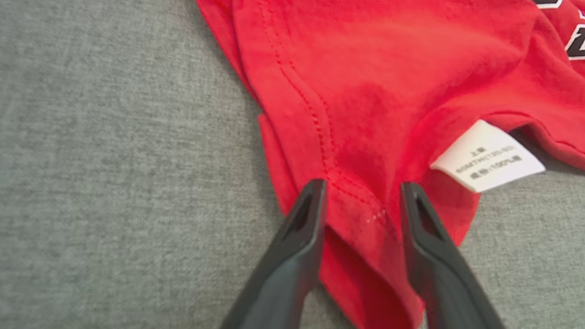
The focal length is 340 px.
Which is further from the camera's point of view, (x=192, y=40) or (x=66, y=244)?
(x=192, y=40)

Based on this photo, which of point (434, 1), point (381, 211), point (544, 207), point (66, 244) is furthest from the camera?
point (434, 1)

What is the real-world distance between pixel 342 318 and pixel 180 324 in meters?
0.043

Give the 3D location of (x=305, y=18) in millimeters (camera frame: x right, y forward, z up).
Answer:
(5, 142, 59)

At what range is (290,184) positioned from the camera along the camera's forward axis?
0.366 feet

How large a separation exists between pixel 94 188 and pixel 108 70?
1.50 inches

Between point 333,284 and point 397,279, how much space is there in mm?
20

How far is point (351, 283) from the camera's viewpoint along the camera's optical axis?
10.1 centimetres

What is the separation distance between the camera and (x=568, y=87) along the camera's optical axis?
0.164m

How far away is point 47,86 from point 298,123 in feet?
0.231

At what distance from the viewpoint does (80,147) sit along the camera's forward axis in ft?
0.323

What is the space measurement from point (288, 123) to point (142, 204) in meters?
0.050

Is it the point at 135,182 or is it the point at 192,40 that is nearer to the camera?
the point at 135,182

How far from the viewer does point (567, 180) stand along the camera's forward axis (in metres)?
0.146

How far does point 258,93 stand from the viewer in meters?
0.121

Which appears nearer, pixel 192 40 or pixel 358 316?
pixel 358 316

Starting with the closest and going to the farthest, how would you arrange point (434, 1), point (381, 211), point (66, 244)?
point (66, 244)
point (381, 211)
point (434, 1)

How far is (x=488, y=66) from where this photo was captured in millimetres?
146

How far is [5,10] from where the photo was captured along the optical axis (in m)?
0.113

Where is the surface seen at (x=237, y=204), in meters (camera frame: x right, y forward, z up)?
(-0.016, 0.104, -0.012)

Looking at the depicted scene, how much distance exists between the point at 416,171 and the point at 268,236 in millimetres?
58

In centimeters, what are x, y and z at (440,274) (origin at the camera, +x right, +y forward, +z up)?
(3.1, 6.8, -2.3)

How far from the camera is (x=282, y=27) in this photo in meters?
0.138
